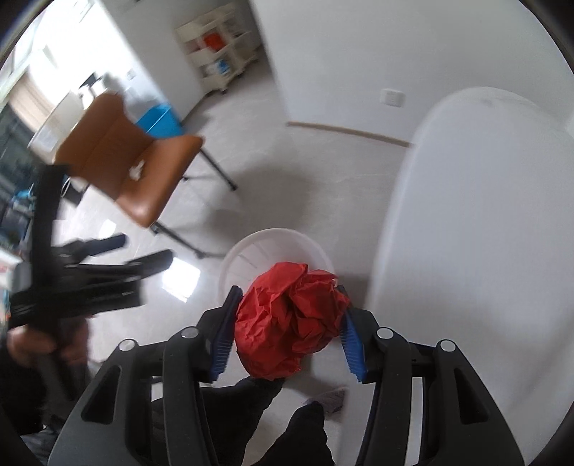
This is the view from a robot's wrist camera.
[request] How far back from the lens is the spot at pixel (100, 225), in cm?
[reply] 152.4
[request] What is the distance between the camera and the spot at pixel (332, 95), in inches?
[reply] 39.6
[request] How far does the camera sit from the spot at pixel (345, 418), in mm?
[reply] 156
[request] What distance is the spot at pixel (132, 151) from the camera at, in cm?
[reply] 86.8
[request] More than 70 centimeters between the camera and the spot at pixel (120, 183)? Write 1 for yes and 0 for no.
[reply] 1
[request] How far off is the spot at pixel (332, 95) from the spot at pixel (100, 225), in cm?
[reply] 214.0
